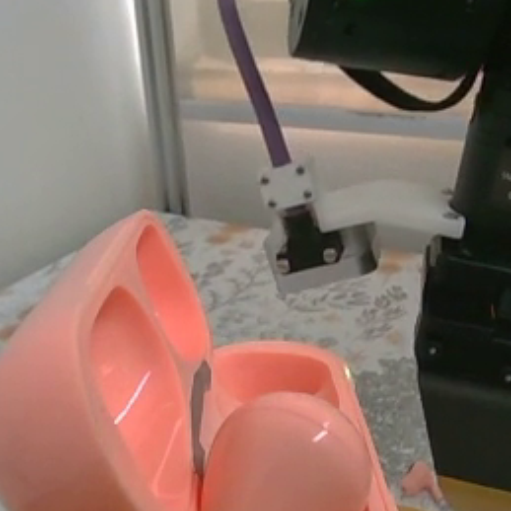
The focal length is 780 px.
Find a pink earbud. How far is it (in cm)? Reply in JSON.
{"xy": [287, 482], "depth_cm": 7.9}
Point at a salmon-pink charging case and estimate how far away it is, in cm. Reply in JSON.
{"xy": [60, 425], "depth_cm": 6.7}
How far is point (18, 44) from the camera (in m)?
0.789
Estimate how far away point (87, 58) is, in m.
0.875
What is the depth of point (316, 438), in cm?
8.1
